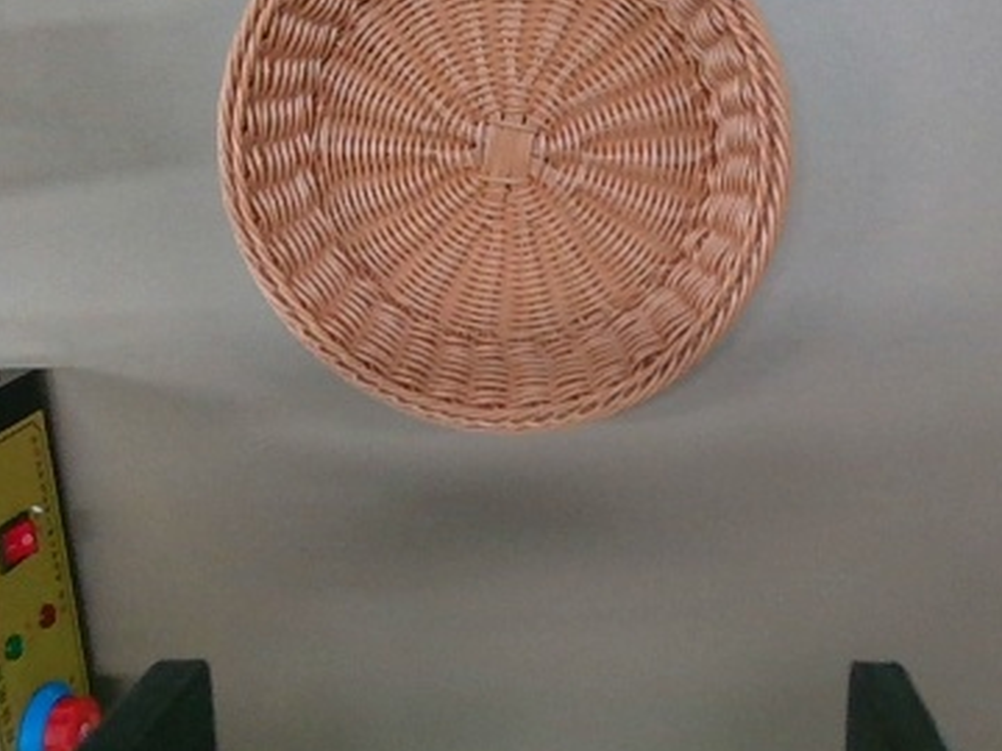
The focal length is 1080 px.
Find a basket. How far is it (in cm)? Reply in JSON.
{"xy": [510, 140], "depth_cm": 59.1}
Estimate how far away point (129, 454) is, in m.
0.650
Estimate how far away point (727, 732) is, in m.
0.688
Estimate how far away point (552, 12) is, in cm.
57.2
